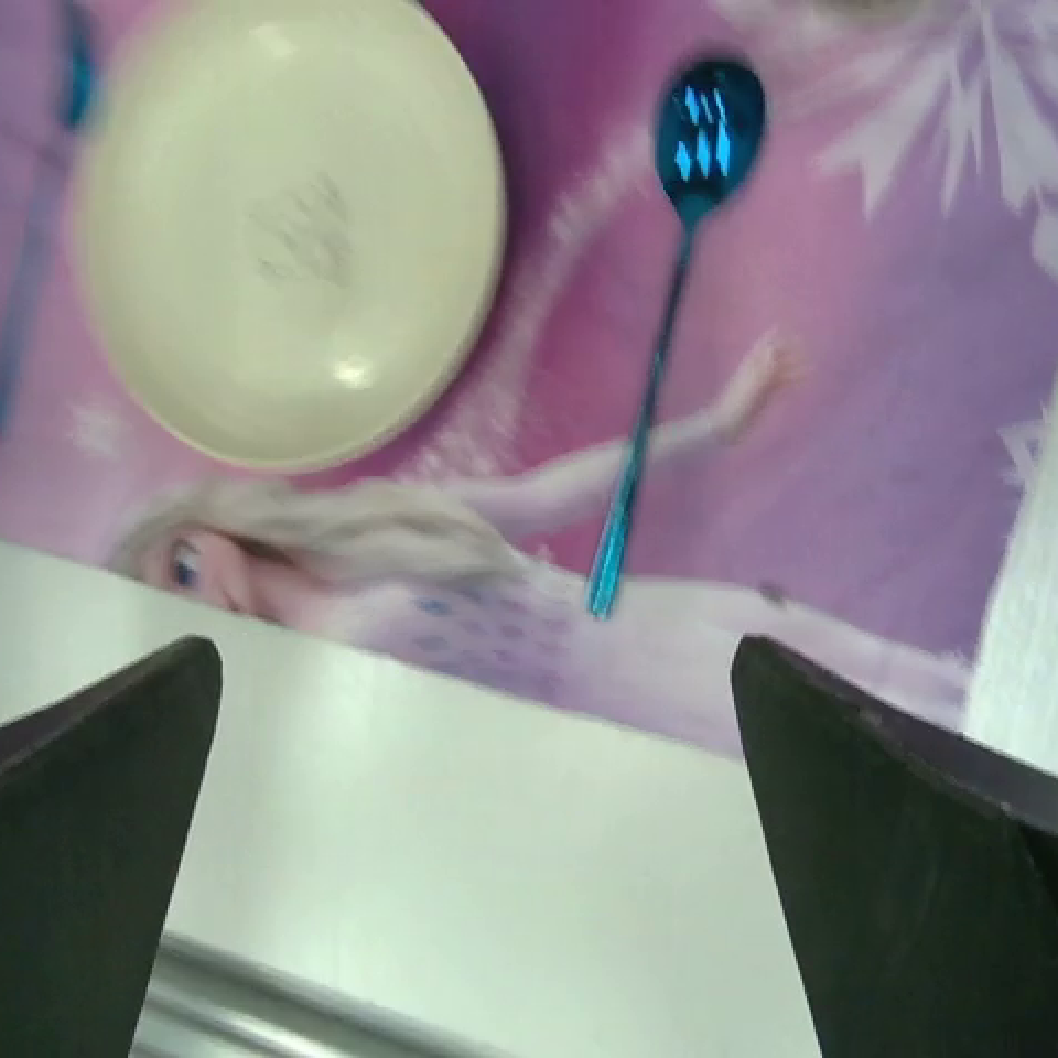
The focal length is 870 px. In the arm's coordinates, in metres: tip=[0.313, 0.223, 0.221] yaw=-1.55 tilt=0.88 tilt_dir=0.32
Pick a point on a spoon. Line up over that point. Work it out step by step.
Spoon: at (713, 104)
Going straight down, the gripper lands at: (654, 567)
Offset right in the image ≈ 0.021 m
Offset up in the image ≈ 0.172 m
Image right, in the arm's axes = (cos(yaw), sin(yaw)) = (cos(-1.55), sin(-1.55)) = (0.021, -1.000)
Image up, in the arm's axes = (-sin(yaw), cos(yaw)) = (1.000, 0.021)
Move = offset right × image right + offset up × image up = 0.021 × (0.021, -1.000) + 0.172 × (1.000, 0.021) = (0.172, -0.017) m
Target = tip + move = (0.313, 0.223) + (0.172, -0.017) = (0.485, 0.206) m
Length of the move = √(0.172² + (-0.017)²) = 0.173 m
Lined up to begin with (within 0.02 m)? 0.173 ≥ 0.02, so no
